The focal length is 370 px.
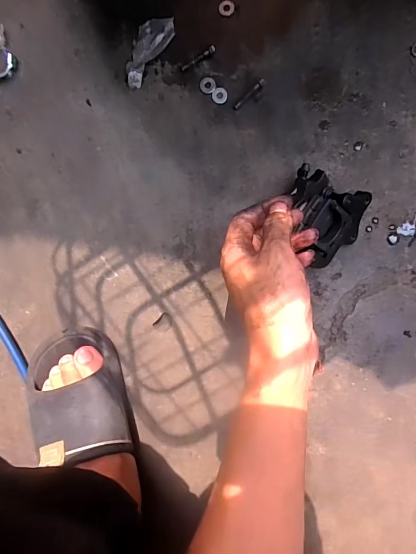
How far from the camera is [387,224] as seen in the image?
1.442 ft

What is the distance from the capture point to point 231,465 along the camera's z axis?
0.796 feet

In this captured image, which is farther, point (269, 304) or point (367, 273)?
point (367, 273)

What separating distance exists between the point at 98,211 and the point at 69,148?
0.083m

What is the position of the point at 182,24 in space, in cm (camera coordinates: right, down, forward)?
(-3.0, -29.9, 43.9)

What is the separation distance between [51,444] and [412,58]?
0.594 m

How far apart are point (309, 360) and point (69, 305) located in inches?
12.26

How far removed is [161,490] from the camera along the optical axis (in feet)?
1.457

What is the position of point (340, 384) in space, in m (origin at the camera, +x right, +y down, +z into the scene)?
(0.159, 0.130, 0.446)

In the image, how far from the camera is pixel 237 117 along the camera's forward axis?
1.458 feet

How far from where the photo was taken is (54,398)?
40.9 cm

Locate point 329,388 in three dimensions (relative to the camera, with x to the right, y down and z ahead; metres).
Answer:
(0.146, 0.134, 0.448)

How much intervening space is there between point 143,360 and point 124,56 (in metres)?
0.368

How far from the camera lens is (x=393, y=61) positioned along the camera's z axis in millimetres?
431

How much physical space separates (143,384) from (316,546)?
0.935ft

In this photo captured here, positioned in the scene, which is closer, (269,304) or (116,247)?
(269,304)

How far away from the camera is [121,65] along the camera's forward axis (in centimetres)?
44.6

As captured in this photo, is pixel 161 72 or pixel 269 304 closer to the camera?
pixel 269 304

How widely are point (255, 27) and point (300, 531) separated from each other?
501mm

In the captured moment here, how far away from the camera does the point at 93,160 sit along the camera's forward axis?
17.82 inches

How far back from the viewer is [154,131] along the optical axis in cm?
44.9
